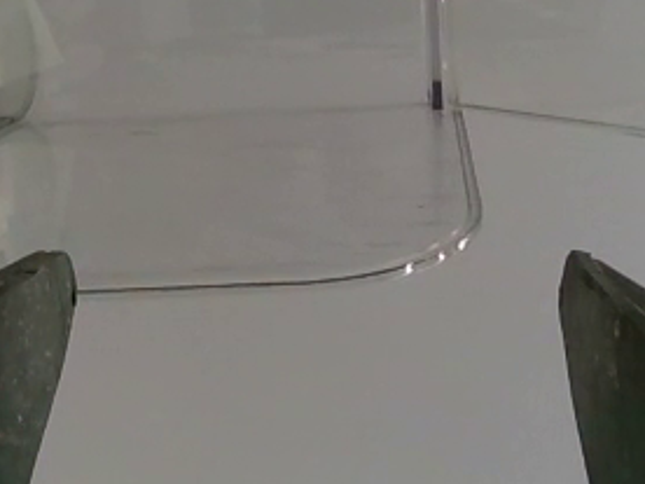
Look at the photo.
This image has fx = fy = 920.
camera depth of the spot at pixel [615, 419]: 11.9 cm.
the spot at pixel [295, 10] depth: 32.6 cm.
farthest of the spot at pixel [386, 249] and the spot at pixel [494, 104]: The spot at pixel [494, 104].
